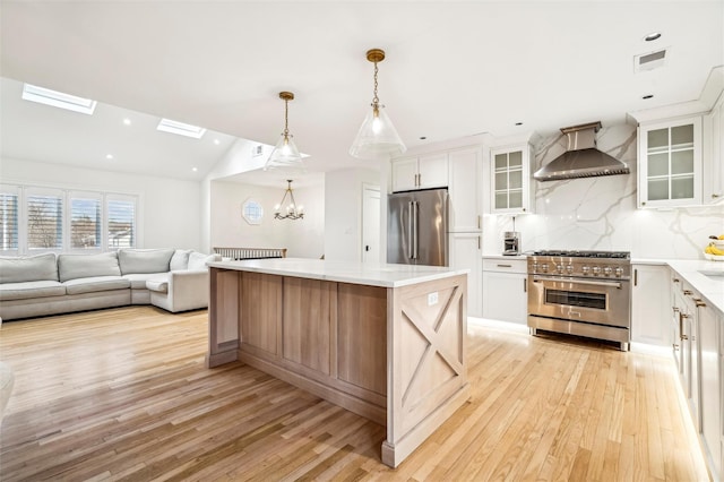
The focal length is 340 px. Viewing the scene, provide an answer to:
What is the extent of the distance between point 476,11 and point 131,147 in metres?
7.27

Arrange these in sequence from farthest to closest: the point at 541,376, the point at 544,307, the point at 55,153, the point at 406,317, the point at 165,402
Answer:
1. the point at 55,153
2. the point at 544,307
3. the point at 541,376
4. the point at 165,402
5. the point at 406,317

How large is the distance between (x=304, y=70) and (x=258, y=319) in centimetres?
209

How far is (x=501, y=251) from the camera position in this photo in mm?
4598

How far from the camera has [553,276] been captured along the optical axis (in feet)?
12.2

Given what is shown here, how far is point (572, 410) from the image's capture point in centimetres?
223

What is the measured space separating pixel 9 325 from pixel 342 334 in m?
4.89

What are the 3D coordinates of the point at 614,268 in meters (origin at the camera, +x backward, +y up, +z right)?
(-3.40, -0.28, 2.55)

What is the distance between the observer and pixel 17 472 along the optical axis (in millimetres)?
1605

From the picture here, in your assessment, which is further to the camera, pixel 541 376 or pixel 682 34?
pixel 541 376

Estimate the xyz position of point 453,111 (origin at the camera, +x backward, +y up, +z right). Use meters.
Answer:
(-3.45, 1.33, 0.93)

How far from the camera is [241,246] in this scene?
908 cm

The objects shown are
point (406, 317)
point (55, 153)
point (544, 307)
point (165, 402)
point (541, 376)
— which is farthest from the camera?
point (55, 153)

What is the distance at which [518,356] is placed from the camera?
3.23 meters

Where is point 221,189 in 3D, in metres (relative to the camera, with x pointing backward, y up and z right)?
(-8.56, 1.31, -3.58)

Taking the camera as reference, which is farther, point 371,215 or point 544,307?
point 371,215

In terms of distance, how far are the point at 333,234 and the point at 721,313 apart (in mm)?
5859

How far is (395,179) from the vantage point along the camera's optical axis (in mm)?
5016

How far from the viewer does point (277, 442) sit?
6.07ft

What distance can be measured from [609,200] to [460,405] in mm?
3135

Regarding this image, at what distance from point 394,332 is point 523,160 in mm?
3386

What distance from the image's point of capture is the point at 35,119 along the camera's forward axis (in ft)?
18.5

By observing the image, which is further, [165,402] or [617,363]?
[617,363]
